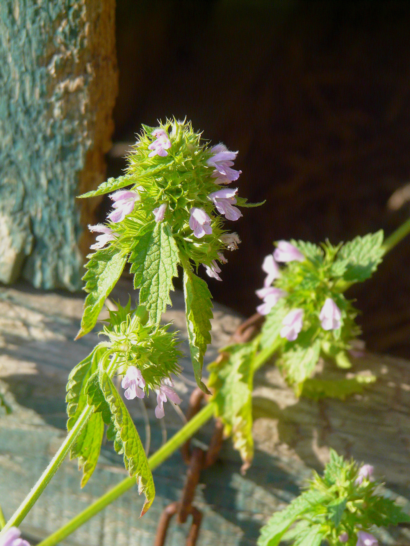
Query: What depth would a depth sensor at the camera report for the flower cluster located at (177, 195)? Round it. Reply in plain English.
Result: About 22 centimeters from the camera.
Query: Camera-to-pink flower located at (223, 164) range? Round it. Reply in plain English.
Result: It's roughly 23 centimeters from the lens.
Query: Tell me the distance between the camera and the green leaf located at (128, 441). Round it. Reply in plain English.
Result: Estimated at 22 centimeters.
